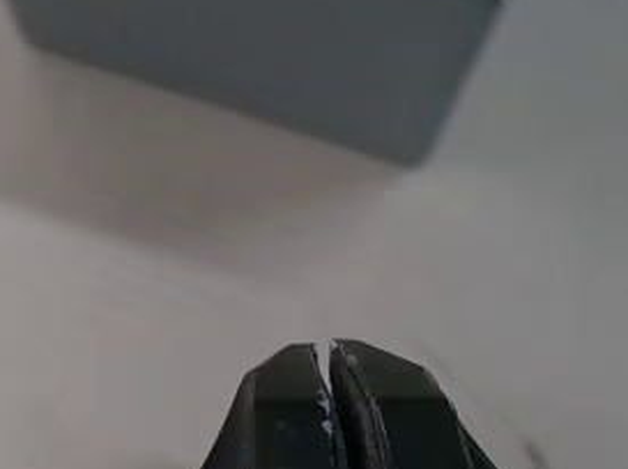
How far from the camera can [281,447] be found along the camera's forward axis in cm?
7.1

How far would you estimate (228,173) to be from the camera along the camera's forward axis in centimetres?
14.4

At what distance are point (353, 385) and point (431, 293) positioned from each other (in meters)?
0.062

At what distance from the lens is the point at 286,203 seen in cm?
14.3

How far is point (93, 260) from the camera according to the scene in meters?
0.135

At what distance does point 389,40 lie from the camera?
0.404 feet

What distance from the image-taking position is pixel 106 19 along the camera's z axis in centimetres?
13.6

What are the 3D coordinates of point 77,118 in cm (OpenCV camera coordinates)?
(-3.8, -1.8, 14.4)

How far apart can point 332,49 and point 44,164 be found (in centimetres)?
4.8

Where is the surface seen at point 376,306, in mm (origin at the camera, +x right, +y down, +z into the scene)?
(9, 11, 138)

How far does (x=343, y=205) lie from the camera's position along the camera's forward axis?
14.4cm

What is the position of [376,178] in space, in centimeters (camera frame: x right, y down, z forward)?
(1.0, -0.9, 14.6)

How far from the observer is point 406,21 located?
119mm

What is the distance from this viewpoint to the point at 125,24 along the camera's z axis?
13.6cm

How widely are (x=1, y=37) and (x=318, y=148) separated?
5.5cm
